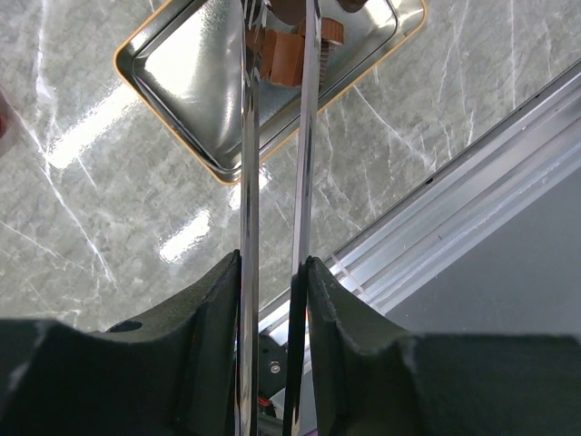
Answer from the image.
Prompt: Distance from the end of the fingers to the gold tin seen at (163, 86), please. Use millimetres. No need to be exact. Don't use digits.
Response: one hundred ninety-six millimetres

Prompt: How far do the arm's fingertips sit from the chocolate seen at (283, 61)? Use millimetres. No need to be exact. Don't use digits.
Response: one hundred seventy-nine millimetres

